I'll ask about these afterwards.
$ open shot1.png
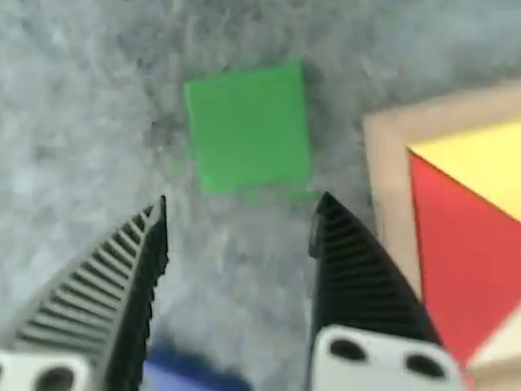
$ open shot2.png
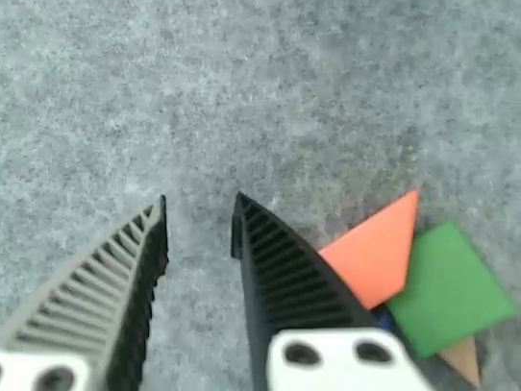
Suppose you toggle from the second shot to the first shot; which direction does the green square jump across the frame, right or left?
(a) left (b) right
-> (a) left
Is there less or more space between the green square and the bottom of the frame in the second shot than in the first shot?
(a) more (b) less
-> (b) less
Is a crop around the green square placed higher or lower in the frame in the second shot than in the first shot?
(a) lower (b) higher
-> (a) lower
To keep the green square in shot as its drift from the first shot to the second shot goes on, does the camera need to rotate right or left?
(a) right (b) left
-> (a) right
